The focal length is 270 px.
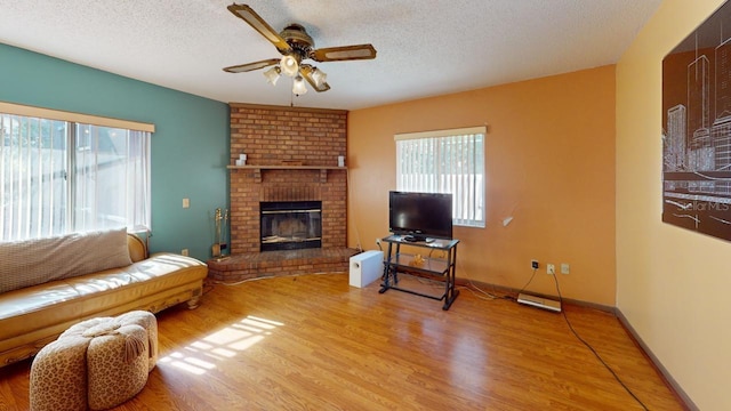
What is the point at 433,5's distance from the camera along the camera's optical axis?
5.91 ft

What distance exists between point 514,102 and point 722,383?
9.01 feet

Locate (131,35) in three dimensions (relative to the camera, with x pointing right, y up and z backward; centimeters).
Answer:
(-188, 137, -220)

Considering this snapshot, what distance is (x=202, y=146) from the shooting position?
12.5 feet

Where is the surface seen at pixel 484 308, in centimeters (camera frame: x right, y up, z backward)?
(125, -109, -287)

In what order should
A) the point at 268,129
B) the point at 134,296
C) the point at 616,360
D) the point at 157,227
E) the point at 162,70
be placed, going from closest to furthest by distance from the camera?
the point at 616,360 < the point at 134,296 < the point at 162,70 < the point at 157,227 < the point at 268,129

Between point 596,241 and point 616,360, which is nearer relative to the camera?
point 616,360

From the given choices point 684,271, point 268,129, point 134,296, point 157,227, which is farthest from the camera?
point 268,129

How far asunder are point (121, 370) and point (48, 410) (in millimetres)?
349

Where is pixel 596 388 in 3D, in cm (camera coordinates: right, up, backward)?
(148, -117, -174)

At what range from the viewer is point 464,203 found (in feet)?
11.6

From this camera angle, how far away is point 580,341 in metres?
2.25

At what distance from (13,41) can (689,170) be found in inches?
196

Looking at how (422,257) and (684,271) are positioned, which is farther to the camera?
(422,257)

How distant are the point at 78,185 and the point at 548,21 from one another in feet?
14.8

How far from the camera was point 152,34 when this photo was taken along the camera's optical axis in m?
2.18

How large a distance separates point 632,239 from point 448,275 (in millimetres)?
1594

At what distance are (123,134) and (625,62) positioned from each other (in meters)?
5.16

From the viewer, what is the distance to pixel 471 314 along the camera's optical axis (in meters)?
2.76

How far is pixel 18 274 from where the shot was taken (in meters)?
2.21

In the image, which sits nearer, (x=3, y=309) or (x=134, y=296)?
(x=3, y=309)

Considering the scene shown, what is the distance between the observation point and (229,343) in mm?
2260

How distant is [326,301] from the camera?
3029mm
